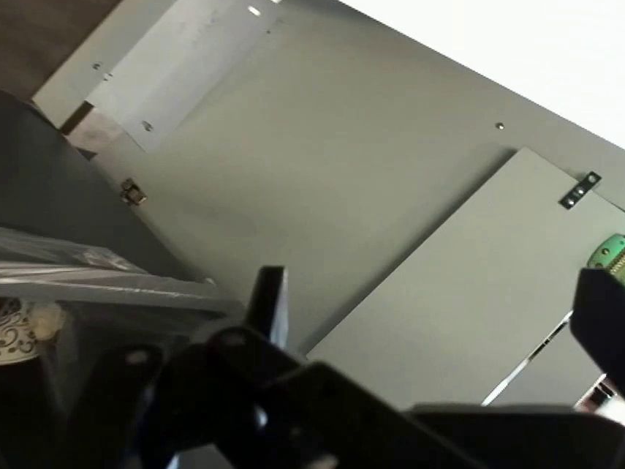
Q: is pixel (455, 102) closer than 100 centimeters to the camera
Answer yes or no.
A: yes
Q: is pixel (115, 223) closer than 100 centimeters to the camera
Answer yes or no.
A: yes
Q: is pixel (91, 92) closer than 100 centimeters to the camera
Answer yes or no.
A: yes
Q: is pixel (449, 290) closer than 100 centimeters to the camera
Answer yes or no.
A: yes
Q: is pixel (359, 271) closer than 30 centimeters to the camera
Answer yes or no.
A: no
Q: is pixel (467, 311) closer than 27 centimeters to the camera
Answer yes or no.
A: no
